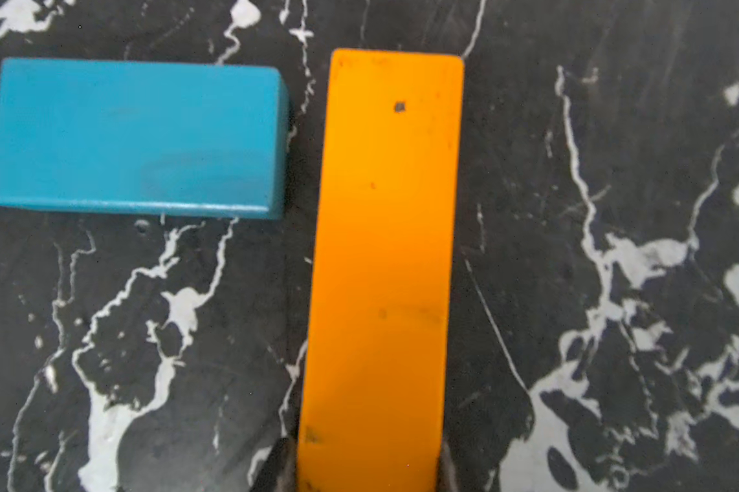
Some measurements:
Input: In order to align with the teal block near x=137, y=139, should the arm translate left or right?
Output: left
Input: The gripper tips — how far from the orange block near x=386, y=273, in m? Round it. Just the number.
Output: 0.04
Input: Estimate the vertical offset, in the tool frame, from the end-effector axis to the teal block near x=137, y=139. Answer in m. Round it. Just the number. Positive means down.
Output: -0.06
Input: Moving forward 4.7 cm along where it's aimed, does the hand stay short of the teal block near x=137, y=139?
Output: No
